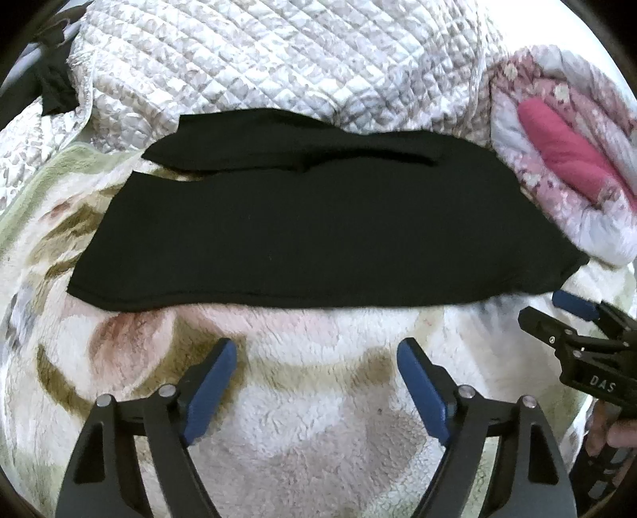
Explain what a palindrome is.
A palindrome is a word or phrase that reads the same forwards and backwards, such as "level".
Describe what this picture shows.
A black piece of fabric or clothing lies on a fluffy patterned blanket, with quilted and pink floral bedding behind it, dark gripper jaws with blue pads in front, and a hand holding another gripper at the right.
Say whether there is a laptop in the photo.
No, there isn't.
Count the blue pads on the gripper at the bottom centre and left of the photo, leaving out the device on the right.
Two
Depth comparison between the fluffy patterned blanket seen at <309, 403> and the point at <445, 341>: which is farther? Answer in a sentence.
The more distant is the point at <445, 341>.
